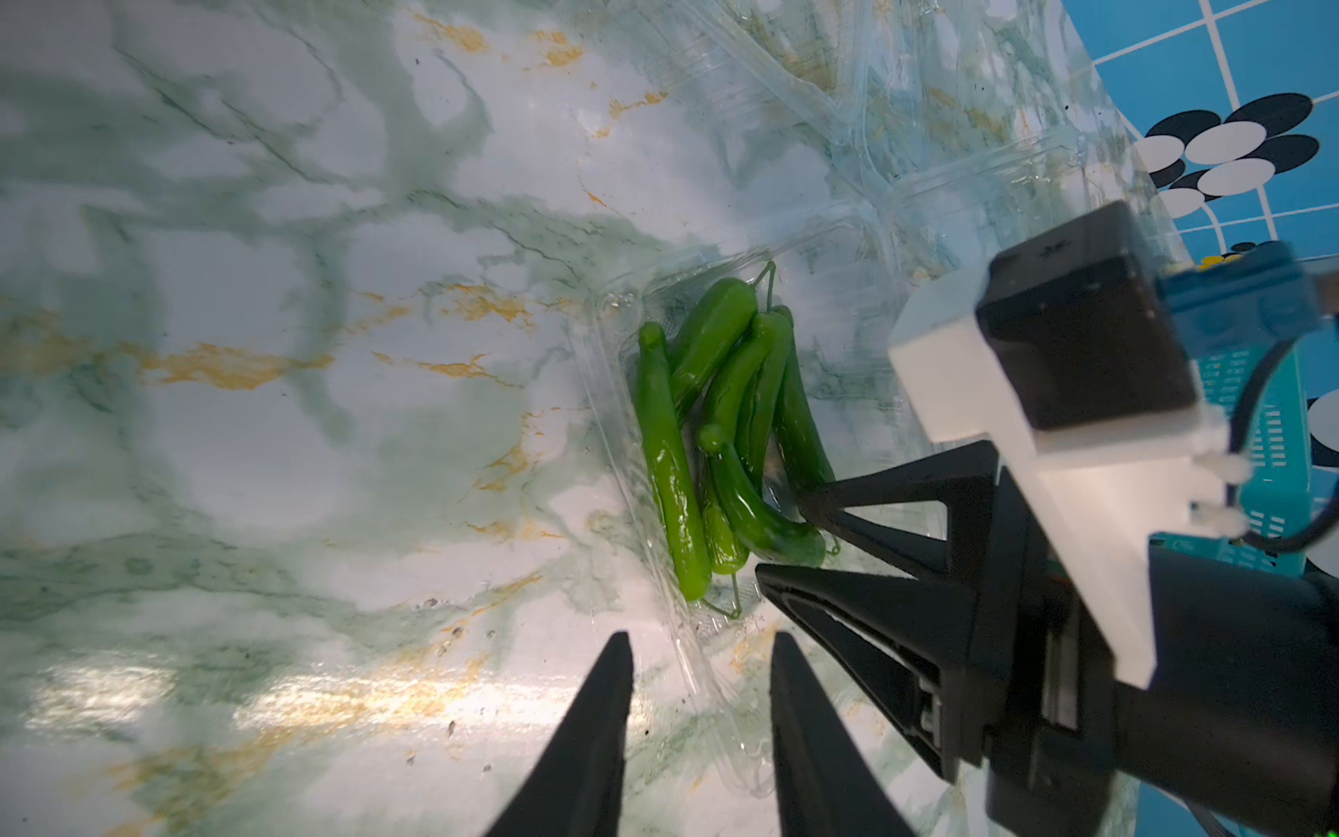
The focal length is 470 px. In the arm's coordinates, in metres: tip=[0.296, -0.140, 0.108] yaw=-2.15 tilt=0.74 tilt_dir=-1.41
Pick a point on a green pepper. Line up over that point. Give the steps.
Green pepper: at (653, 399)
Where the gripper would land: (547, 539)
Gap right in the image ≈ 0.035 m
Gap up in the image ≈ 0.049 m
Image right, in the arm's axes = (cos(yaw), sin(yaw)) = (cos(-2.15), sin(-2.15)) = (-0.547, -0.837)
Image up, in the arm's axes = (-sin(yaw), cos(yaw)) = (0.837, -0.547)
Move = gap right × image right + gap up × image up = 0.035 × (-0.547, -0.837) + 0.049 × (0.837, -0.547) = (0.022, -0.056) m
New position = tip + move = (0.296, -0.140) + (0.022, -0.056) = (0.318, -0.196) m
Length of the move = √(0.022² + (-0.056)²) = 0.060 m
Lined up before the move (within 0.02 m)? 0.060 ≥ 0.02, so no
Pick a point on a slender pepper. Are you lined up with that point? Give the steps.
Slender pepper: at (718, 321)
Where the gripper would land: (547, 539)
Gap right in the image ≈ 0.063 m
Gap up in the image ≈ 0.078 m
Image right, in the arm's axes = (cos(yaw), sin(yaw)) = (cos(-2.15), sin(-2.15)) = (-0.547, -0.837)
Image up, in the arm's axes = (-sin(yaw), cos(yaw)) = (0.837, -0.547)
Move = gap right × image right + gap up × image up = 0.063 × (-0.547, -0.837) + 0.078 × (0.837, -0.547) = (0.031, -0.095) m
New position = tip + move = (0.296, -0.140) + (0.031, -0.095) = (0.327, -0.235) m
Length of the move = √(0.031² + (-0.095)²) = 0.100 m
Lined up (within 0.02 m)? 0.100 ≥ 0.02, so no
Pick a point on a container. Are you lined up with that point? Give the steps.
Container: at (844, 291)
Where the gripper would land: (547, 539)
Gap right in the image ≈ 0.159 m
Gap up in the image ≈ 0.103 m
Image right, in the arm's axes = (cos(yaw), sin(yaw)) = (cos(-2.15), sin(-2.15)) = (-0.547, -0.837)
Image up, in the arm's axes = (-sin(yaw), cos(yaw)) = (0.837, -0.547)
Move = gap right × image right + gap up × image up = 0.159 × (-0.547, -0.837) + 0.103 × (0.837, -0.547) = (-0.001, -0.189) m
New position = tip + move = (0.296, -0.140) + (-0.001, -0.189) = (0.295, -0.329) m
Length of the move = √((-0.001)² + (-0.189)²) = 0.189 m
Lined up (within 0.02 m)? 0.189 ≥ 0.02, so no
